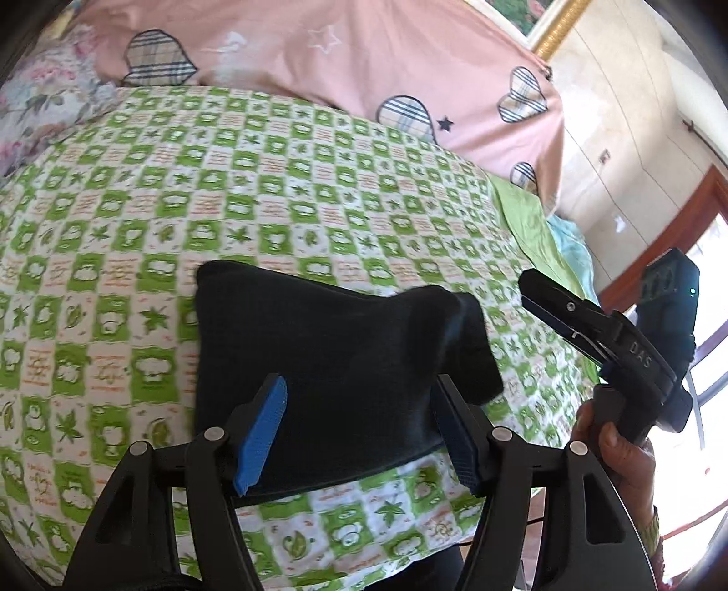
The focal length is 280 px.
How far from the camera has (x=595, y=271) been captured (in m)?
1.433

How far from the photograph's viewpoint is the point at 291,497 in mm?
162

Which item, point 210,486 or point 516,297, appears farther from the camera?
point 516,297

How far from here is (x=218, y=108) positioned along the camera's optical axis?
336 millimetres

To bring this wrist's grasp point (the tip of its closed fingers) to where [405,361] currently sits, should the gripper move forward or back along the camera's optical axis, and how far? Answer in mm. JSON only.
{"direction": "forward", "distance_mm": 60}

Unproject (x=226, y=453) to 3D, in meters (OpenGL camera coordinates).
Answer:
(-0.038, -0.043, -0.067)

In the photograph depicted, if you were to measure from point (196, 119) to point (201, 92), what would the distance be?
0.310ft

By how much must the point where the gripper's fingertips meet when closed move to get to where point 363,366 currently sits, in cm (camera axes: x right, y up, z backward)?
(0.4, -0.5, -4.7)

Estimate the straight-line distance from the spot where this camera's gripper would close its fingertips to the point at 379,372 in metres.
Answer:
0.052

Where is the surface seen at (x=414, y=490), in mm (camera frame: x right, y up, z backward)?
(51, -166, -207)

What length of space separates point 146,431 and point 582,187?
1.826 metres

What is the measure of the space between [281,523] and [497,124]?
2.964 ft

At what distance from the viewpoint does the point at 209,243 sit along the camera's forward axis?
0.820 ft

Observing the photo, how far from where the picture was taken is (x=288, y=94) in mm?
412

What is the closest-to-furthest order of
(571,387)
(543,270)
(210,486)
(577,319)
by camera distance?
(210,486), (577,319), (571,387), (543,270)

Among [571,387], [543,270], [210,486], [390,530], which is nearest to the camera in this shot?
[210,486]

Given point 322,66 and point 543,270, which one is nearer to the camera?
point 322,66

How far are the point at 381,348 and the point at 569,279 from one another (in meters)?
0.736

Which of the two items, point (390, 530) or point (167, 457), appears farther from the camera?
point (390, 530)

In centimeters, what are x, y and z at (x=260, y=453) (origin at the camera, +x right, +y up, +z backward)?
(-3.2, -4.8, -7.8)

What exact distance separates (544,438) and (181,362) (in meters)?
0.404

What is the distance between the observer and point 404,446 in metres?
0.167

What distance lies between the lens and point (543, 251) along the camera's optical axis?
2.115ft

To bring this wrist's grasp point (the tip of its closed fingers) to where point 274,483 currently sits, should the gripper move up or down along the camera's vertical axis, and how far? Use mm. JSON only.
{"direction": "down", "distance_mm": 65}

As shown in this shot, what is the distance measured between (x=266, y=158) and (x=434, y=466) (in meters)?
0.436

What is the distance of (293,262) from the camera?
287 mm

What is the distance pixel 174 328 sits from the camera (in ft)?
0.625
